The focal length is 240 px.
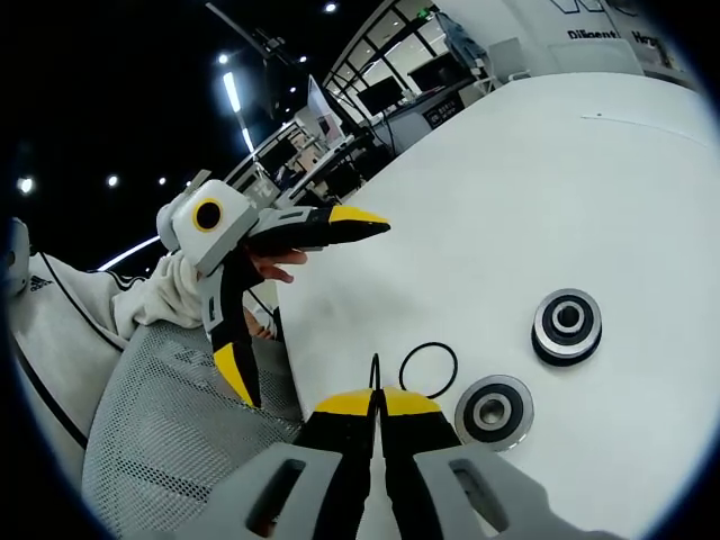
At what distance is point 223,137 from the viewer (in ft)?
11.30

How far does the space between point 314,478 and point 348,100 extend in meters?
5.25

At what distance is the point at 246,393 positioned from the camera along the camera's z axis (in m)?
0.12

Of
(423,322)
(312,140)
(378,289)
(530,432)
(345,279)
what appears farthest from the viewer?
(312,140)

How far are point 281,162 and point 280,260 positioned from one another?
372.3cm

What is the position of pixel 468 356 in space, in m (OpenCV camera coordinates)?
(0.062, 0.051, 0.140)

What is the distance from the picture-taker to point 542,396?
3.60 inches

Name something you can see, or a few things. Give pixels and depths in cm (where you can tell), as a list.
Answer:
- bare wheel [492,411]: 9.1 cm
- held ring [374,372]

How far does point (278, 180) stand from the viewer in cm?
340.8

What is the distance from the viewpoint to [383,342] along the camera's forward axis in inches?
7.64

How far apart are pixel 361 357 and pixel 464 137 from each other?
46.3cm

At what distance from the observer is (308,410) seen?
0.19 metres

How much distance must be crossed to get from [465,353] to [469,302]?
42 millimetres

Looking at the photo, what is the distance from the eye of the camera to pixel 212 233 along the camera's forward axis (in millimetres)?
166

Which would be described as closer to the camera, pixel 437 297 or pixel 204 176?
pixel 437 297

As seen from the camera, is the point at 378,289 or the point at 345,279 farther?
the point at 345,279

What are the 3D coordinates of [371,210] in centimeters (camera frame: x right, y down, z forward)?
(0.0, -11.8, 41.3)

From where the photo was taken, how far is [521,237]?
0.17m
